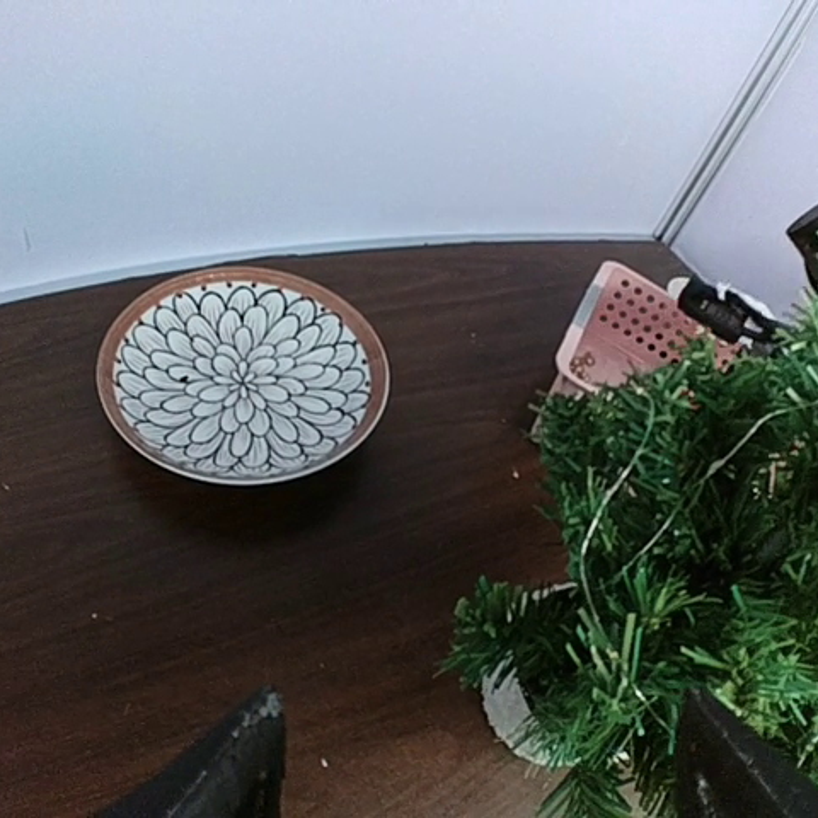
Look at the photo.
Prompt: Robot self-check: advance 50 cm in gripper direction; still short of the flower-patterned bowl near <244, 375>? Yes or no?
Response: No

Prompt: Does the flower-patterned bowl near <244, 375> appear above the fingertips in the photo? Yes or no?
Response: Yes

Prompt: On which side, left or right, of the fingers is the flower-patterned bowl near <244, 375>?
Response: Left

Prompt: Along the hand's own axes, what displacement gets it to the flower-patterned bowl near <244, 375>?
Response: 17.4 cm left, 4.2 cm down, 31.0 cm forward

